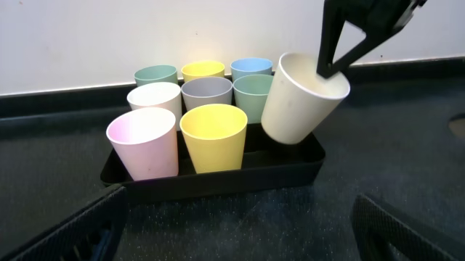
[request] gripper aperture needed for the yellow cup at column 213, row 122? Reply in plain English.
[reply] Just about 6.2 cm.
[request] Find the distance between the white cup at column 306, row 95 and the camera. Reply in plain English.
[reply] I'd estimate 21.5 cm.
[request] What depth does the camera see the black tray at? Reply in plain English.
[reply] 27.1 cm from the camera.
